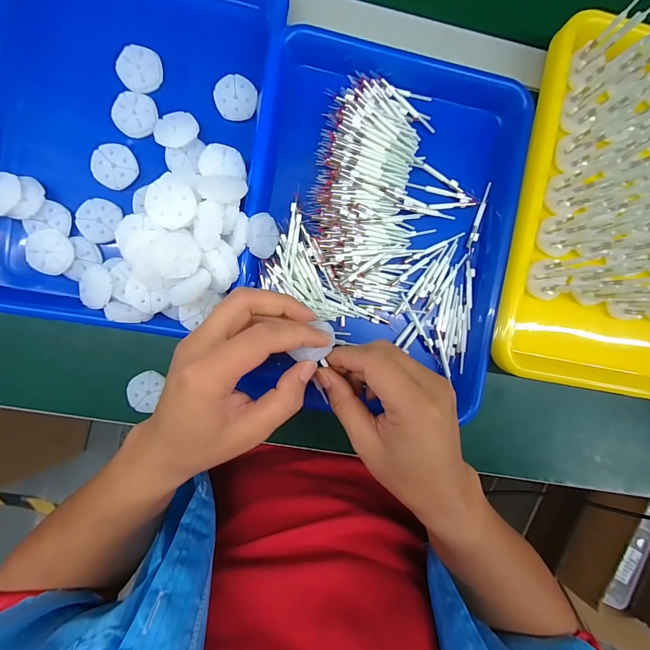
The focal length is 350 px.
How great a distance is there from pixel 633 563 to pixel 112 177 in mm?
1106

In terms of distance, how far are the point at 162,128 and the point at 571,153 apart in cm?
38.1

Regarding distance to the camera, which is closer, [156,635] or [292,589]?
[156,635]

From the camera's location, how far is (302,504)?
38.6 centimetres

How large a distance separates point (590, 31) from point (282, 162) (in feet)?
0.97

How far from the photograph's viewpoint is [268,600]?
10.90 inches

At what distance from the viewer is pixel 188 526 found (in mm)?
293

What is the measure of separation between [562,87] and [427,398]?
307 millimetres

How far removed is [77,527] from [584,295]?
1.625ft

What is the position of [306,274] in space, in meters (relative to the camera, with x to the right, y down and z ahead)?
(-0.017, -0.047, 0.322)

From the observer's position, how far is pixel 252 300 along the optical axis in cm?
24.0

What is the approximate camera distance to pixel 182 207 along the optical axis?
0.904ft

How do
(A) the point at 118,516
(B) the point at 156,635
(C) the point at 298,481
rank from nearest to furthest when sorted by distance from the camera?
(B) the point at 156,635
(A) the point at 118,516
(C) the point at 298,481

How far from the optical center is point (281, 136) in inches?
12.55

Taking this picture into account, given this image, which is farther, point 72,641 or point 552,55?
point 552,55

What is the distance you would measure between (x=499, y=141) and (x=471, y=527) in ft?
1.14

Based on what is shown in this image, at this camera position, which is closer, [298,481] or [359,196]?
[359,196]

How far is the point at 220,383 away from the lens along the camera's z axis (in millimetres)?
219

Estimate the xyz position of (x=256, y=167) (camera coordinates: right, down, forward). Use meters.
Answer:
(-0.060, -0.137, 0.302)

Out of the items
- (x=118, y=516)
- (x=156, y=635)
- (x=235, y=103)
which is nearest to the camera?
(x=156, y=635)

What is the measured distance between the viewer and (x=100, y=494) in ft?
0.92

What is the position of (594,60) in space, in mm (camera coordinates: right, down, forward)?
(245, -240, 315)

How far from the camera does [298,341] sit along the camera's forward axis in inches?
9.12
